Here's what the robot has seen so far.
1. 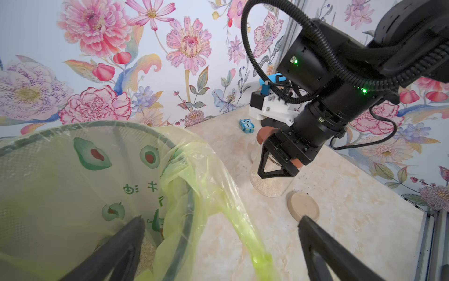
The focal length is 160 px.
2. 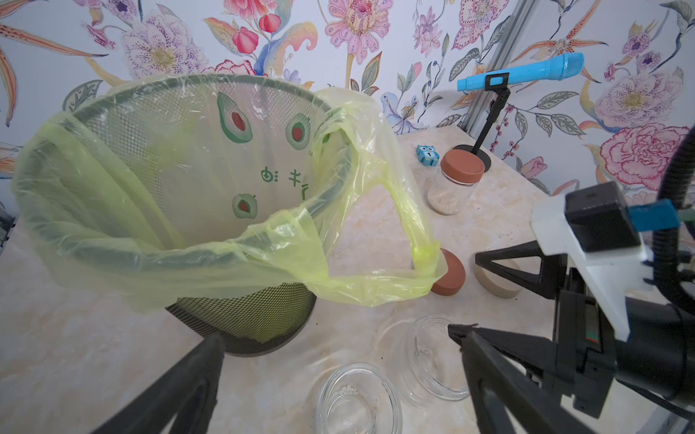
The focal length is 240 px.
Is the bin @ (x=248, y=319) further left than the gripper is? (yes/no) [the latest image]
yes
